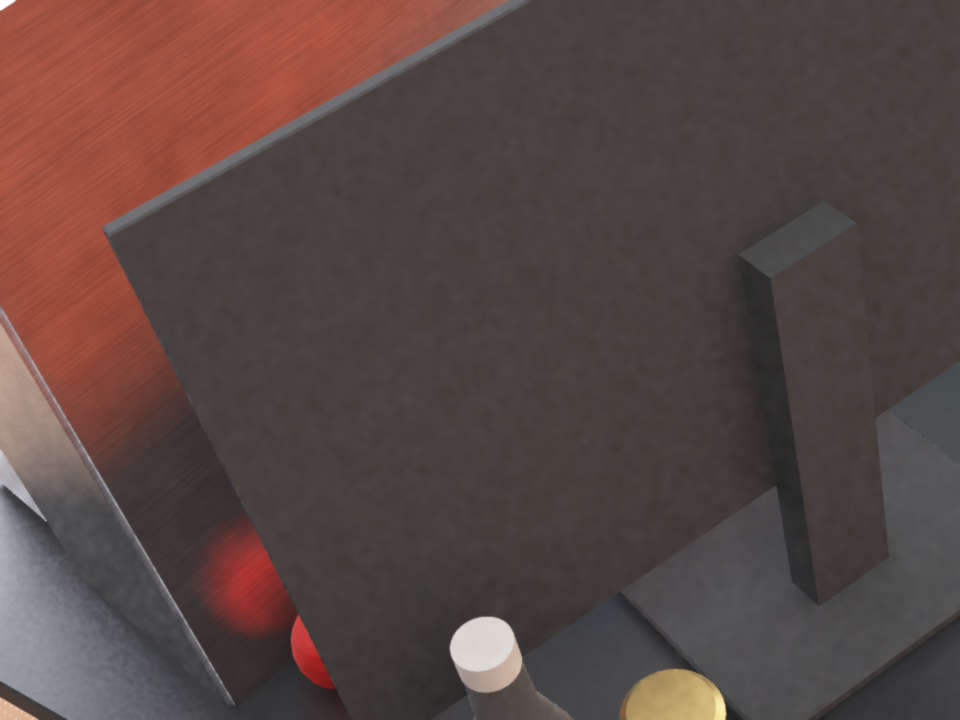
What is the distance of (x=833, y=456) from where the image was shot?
923 millimetres

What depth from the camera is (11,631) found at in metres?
1.147

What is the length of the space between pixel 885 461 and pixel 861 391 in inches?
6.85

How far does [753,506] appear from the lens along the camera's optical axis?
1.063m

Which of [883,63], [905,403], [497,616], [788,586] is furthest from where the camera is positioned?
[905,403]

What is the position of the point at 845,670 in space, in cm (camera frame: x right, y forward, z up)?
(21.1, 96.2, -18.0)

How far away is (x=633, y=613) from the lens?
3.404ft

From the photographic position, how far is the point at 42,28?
0.770 meters

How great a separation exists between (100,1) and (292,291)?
0.196 meters

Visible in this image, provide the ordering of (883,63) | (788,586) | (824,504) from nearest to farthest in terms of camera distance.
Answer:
(883,63) < (824,504) < (788,586)

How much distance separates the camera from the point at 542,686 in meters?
1.015

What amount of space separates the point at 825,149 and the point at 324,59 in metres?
0.270

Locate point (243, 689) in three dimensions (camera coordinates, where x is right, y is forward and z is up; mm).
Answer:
(-150, 1053, -209)

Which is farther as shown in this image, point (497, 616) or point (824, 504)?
point (824, 504)

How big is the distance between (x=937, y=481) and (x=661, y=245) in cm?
34.1

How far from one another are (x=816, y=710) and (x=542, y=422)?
267 mm

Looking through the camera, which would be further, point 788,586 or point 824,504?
point 788,586

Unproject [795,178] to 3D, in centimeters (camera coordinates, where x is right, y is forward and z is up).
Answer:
(15.7, 82.6, 9.0)

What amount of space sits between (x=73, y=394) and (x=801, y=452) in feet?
1.278

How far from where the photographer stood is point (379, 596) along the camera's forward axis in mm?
822

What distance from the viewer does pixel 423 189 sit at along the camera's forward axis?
70.3 cm

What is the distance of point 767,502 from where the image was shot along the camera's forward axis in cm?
106.2
